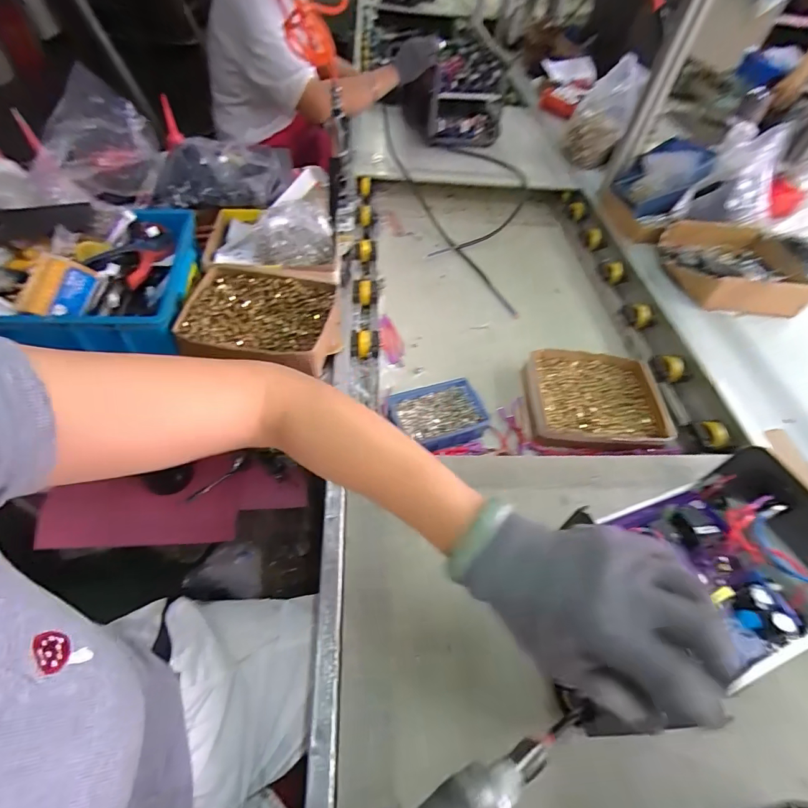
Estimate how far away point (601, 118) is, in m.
1.11
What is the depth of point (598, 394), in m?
0.71
